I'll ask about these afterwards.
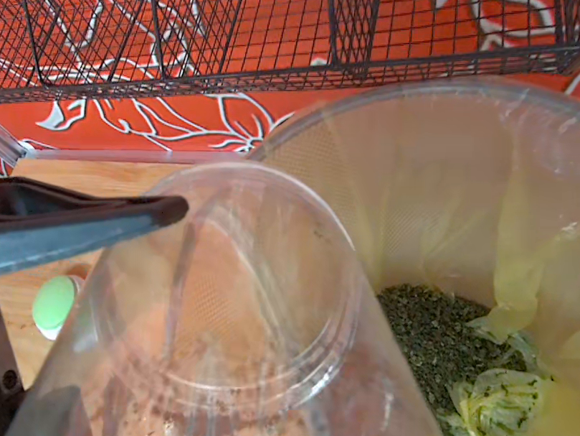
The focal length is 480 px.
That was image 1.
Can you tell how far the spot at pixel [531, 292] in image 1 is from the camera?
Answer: 358 millimeters.
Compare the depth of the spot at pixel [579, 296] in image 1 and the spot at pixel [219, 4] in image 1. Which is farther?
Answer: The spot at pixel [219, 4] in image 1.
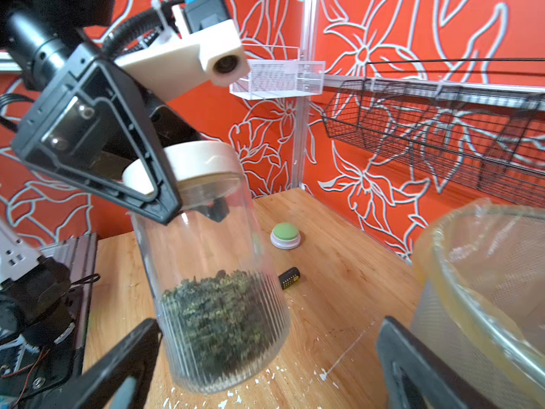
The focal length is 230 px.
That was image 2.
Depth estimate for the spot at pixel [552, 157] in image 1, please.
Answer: 266 millimeters.
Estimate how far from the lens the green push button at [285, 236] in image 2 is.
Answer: 642 millimeters.
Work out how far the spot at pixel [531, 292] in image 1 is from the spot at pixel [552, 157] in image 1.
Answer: 124 millimeters.
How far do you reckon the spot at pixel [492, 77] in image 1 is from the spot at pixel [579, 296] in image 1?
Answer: 129 millimeters.
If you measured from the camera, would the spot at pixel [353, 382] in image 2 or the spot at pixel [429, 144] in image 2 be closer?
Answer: The spot at pixel [353, 382] in image 2.
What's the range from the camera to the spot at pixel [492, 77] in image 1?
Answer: 277 millimeters.
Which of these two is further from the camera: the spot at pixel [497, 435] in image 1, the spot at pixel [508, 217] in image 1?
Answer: The spot at pixel [497, 435] in image 1.
